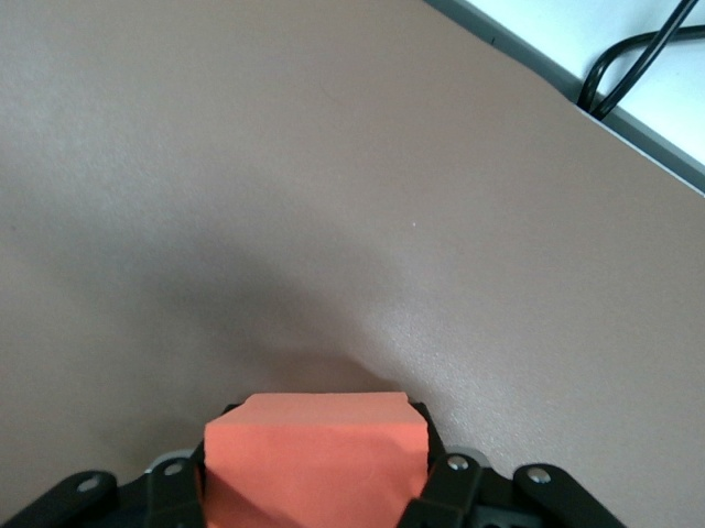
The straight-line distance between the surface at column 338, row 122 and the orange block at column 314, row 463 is 0.14 meters.
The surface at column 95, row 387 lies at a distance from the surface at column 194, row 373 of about 0.04 meters.
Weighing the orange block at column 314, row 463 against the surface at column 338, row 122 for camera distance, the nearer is the orange block at column 314, row 463.
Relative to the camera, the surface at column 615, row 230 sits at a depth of 0.19 meters.
